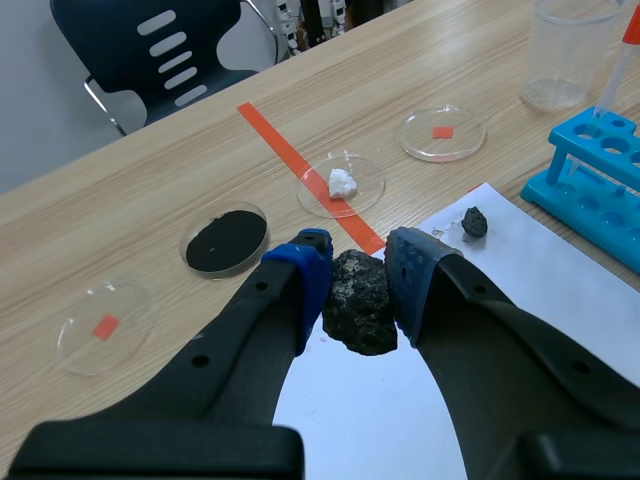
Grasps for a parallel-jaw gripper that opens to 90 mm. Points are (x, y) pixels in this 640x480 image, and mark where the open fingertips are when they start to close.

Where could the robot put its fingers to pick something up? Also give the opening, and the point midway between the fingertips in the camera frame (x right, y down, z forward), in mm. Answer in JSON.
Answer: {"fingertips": [[318, 190], [366, 181]], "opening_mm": 49, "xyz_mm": [19, -62, 398]}

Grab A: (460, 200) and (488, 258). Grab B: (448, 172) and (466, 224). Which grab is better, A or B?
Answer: A

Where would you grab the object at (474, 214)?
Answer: [[448, 224], [500, 231]]

